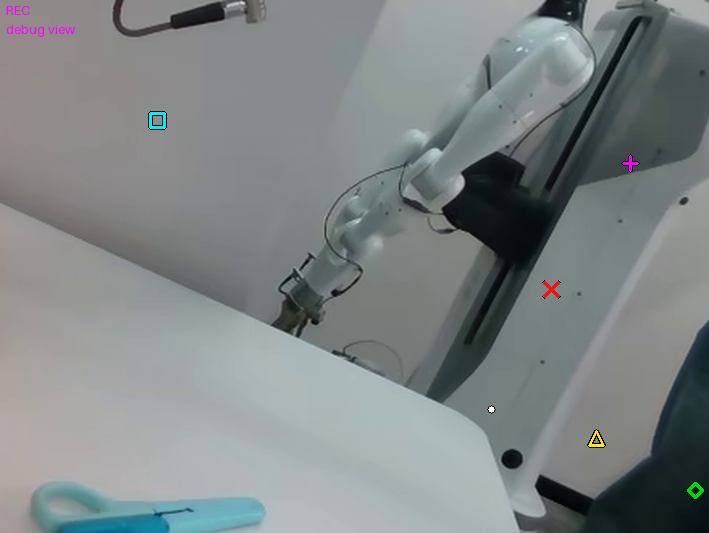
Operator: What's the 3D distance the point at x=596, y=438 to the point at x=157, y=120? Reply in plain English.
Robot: Measured in 3D, the distance from the point at x=596, y=438 to the point at x=157, y=120 is 246 cm.
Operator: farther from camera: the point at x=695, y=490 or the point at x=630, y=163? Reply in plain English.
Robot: Between the point at x=695, y=490 and the point at x=630, y=163, the object deeper in the scene is the point at x=630, y=163.
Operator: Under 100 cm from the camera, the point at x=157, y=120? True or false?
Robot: True
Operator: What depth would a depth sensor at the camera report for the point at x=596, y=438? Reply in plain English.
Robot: The point at x=596, y=438 is at a depth of 299 cm.
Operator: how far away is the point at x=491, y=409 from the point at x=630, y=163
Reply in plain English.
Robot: The 3D distance between the point at x=630, y=163 and the point at x=491, y=409 comes to 58 cm.
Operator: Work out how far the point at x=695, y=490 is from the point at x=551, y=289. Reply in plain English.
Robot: The estimated distance from the point at x=551, y=289 to the point at x=695, y=490 is 71 cm.
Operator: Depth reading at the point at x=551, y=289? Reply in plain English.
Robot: The point at x=551, y=289 is at a depth of 202 cm.
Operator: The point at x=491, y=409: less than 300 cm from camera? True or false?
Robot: True
